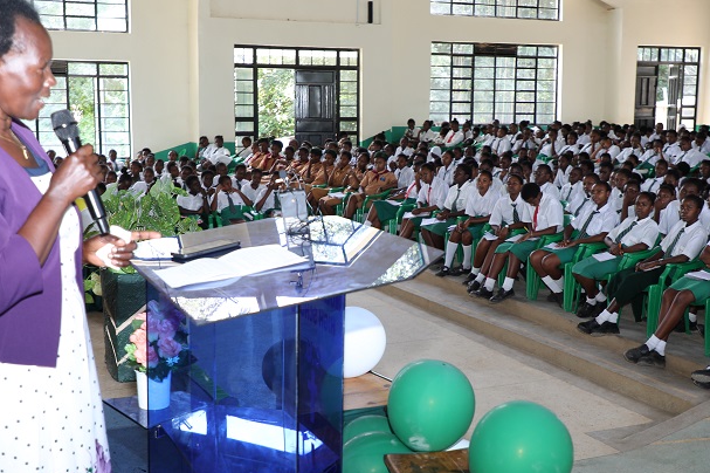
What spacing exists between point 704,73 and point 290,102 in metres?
9.44

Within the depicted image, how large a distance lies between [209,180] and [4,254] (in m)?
9.95

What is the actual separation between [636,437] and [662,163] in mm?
5930

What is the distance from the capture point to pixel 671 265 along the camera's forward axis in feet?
19.1

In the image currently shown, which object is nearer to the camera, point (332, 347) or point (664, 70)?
point (332, 347)

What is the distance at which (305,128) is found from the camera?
17993mm

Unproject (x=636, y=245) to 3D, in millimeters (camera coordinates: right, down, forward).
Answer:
(1940, 61, 6231)

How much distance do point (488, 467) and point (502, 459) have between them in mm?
46

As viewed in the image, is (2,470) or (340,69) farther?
(340,69)

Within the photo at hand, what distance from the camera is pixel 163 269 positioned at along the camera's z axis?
1784mm

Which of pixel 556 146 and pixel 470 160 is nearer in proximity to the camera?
pixel 470 160

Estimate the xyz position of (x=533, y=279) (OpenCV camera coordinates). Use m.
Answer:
(1.35, 0.32, 6.86)

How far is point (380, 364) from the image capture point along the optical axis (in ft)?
18.1

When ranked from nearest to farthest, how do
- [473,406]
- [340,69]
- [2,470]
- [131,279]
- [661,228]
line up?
1. [2,470]
2. [473,406]
3. [131,279]
4. [661,228]
5. [340,69]

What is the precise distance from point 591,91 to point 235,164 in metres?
9.31

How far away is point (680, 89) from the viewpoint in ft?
66.8

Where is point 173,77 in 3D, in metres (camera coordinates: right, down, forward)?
(-3.39, -2.97, 17.26)

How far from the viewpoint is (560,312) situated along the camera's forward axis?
21.0 feet

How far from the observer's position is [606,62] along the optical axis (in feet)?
65.3

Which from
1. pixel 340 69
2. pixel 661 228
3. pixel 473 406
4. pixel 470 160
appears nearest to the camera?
pixel 473 406

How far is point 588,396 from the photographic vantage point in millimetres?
4922

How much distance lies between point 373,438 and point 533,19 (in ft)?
59.5

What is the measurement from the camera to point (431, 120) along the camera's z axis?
18.8 m
